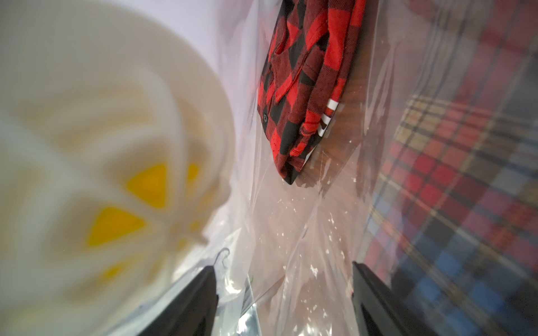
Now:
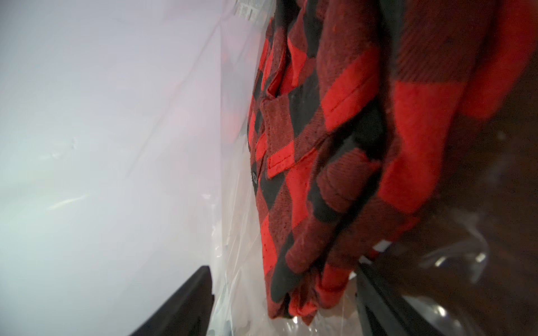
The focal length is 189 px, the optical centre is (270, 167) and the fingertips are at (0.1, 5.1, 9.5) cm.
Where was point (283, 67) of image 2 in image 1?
[284, 39]
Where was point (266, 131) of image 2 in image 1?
[274, 76]
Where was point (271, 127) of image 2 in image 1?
[278, 71]
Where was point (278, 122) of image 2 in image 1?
[282, 66]
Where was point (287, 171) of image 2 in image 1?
[288, 92]
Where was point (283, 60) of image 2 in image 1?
[284, 35]
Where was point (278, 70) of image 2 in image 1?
[281, 41]
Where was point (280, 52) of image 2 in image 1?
[283, 31]
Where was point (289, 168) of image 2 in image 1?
[289, 88]
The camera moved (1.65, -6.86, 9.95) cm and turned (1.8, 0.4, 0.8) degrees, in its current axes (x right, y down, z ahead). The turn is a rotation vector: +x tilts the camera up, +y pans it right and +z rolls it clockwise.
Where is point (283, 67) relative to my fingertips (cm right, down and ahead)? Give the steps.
Same point in image 1: (284, 39)
Lens distortion: small, but non-square pixels can throw off triangulation
Depth ≈ 15.2 cm
Right of the camera ≈ 1.1 cm
Down from the camera ≈ -7.5 cm
Offset = (right, down, depth) − fingertips = (1.1, -7.5, 15.2) − (0.1, 5.1, 9.5) = (1.0, -12.6, 5.7) cm
Between the fingers? no
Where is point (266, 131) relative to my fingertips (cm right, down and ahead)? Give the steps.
Same point in image 1: (274, 76)
Lens distortion: small, but non-square pixels can throw off triangulation
Depth ≈ 15.1 cm
Right of the camera ≈ -0.3 cm
Down from the camera ≈ -2.7 cm
Offset = (right, down, depth) − fingertips = (-0.3, -2.7, 15.1) − (0.1, 5.1, 9.5) = (-0.4, -7.8, 5.6) cm
Between the fingers? no
